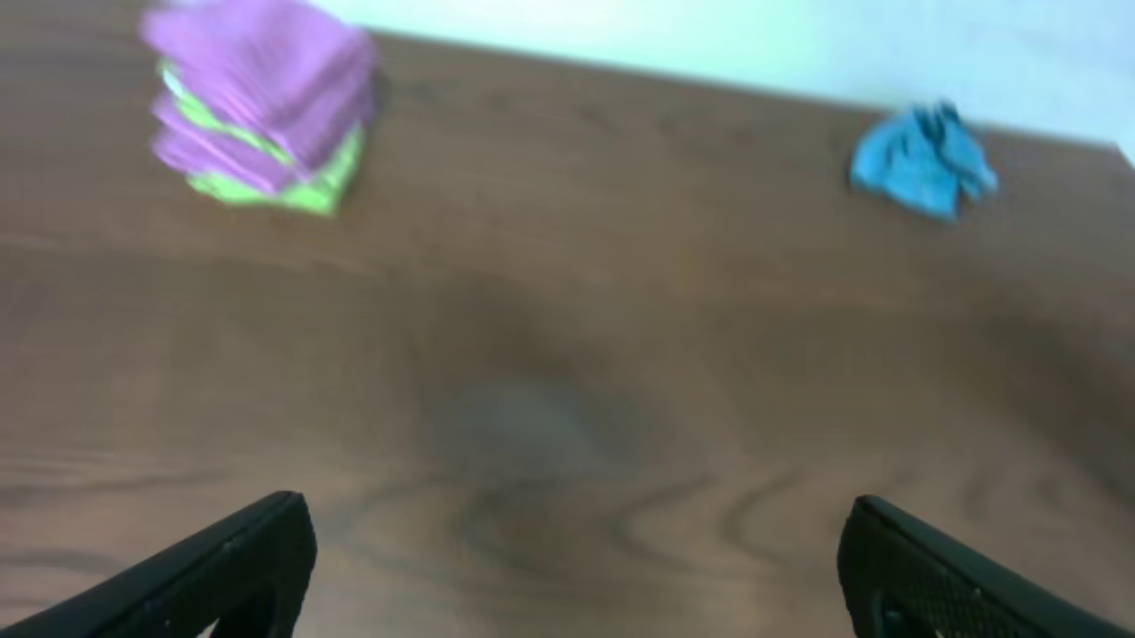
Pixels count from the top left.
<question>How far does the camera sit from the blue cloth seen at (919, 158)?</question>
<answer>~71.0 centimetres</answer>
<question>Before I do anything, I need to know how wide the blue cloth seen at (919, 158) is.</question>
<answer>~12.5 centimetres</answer>
